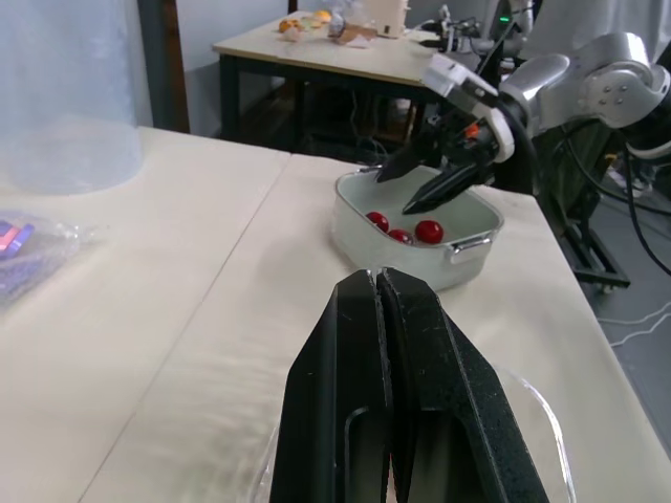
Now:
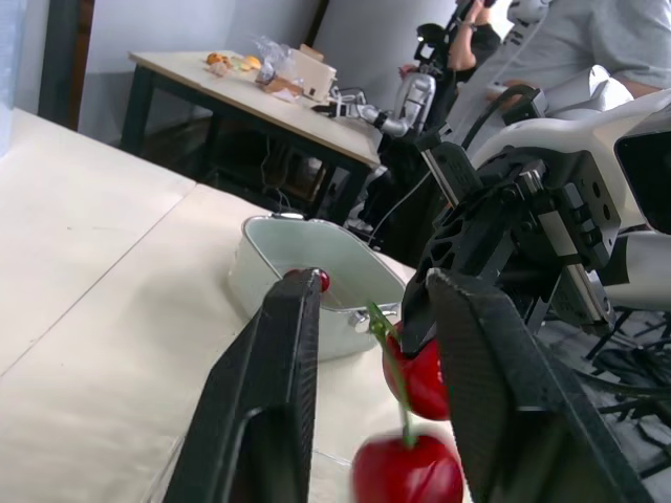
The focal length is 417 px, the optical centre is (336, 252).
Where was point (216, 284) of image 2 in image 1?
[323, 242]
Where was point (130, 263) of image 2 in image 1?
[250, 237]
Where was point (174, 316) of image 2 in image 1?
[293, 276]
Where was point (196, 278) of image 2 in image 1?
[305, 240]
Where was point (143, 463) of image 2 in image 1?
hidden
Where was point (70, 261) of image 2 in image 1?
[205, 244]
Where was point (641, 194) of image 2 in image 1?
moved
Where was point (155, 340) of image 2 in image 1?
[281, 296]
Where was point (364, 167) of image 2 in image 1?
hidden
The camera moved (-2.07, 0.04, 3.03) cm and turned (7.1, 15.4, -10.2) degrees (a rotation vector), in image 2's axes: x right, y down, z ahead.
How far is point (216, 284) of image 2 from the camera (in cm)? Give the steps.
In image 1: (323, 242)
Lens distortion: small
With the camera's turn undone = (323, 242) rotated by (-7.1, -15.4, 10.2) degrees = (205, 282)
Shift in x = 205 − 216 = -11 px
Pixels from centre = 205 − 336 = -131 px
Depth = (focal length × move right − pixels from centre × move ahead) / shift = (417 × (-2.07) − (-131) × 3.03) / (-11) = (-863.19 − (-396.93)) / (-11) = -466.26 / (-11) = 42.4 cm
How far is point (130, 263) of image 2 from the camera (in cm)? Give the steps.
In image 1: (250, 237)
Lens distortion: small
With the camera's turn undone = (250, 237) rotated by (-7.1, -15.4, 10.2) degrees = (123, 263)
Shift in x = 123 − 130 = -7 px, too small to triangulate
Depth by eye ≈ 39.9 cm
